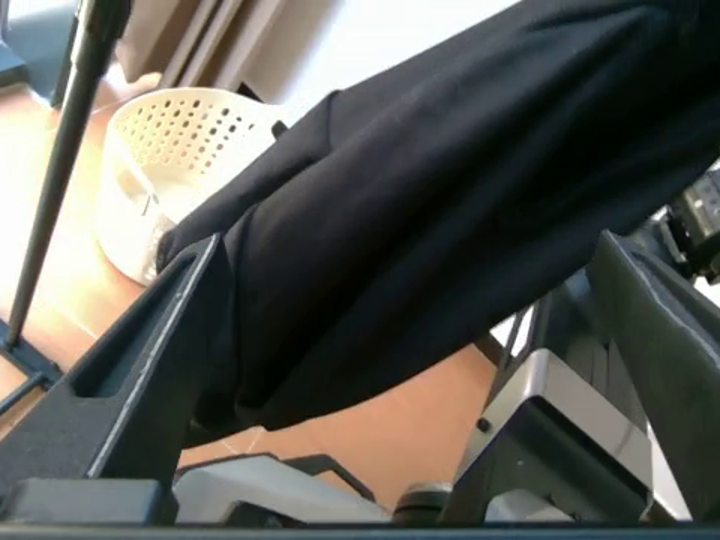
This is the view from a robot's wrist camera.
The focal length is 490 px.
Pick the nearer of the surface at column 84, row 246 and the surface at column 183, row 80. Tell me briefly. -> That would be the surface at column 84, row 246.
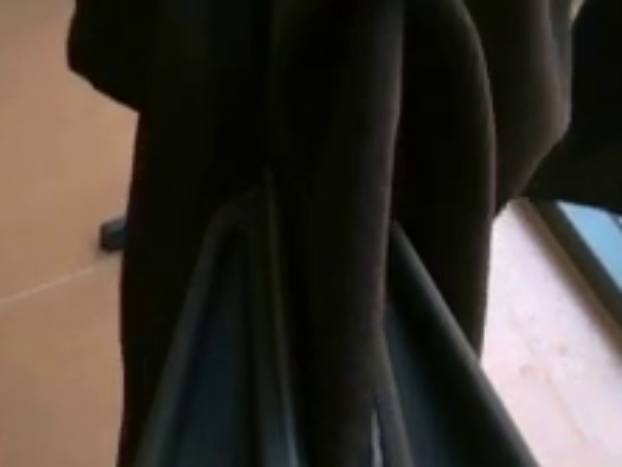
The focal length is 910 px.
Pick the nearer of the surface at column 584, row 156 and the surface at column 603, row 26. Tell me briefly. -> That would be the surface at column 603, row 26.
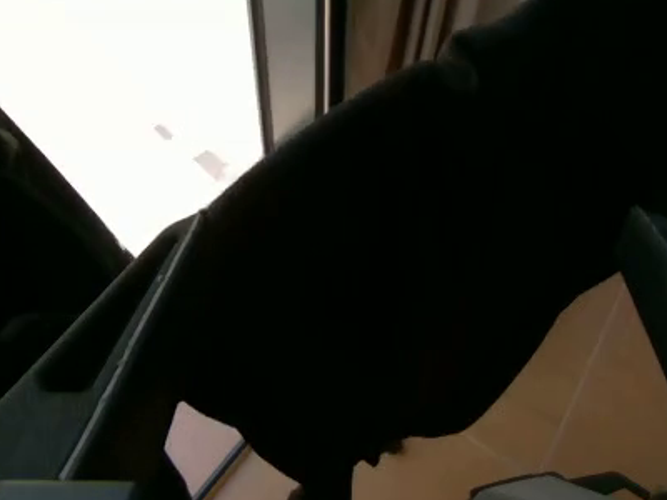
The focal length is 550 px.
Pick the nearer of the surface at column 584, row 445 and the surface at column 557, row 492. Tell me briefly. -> That would be the surface at column 557, row 492.
